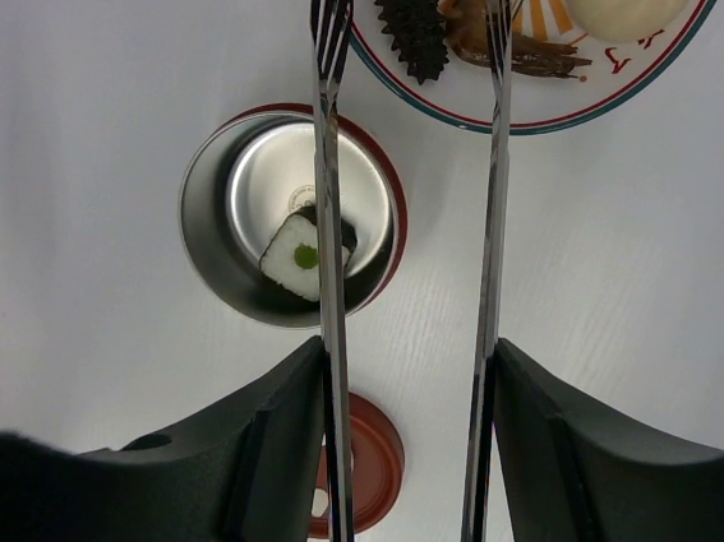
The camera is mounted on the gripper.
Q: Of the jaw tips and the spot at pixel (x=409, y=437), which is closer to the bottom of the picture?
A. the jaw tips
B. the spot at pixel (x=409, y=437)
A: B
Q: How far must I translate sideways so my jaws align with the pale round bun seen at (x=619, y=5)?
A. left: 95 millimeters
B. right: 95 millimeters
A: B
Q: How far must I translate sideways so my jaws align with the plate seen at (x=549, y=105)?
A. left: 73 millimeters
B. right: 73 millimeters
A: B
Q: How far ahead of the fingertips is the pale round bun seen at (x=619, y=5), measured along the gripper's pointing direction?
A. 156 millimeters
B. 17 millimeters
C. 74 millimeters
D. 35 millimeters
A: A
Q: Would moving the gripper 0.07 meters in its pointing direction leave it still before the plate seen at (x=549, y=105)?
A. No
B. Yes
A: B
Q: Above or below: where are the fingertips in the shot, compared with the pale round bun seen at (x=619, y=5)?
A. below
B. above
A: A
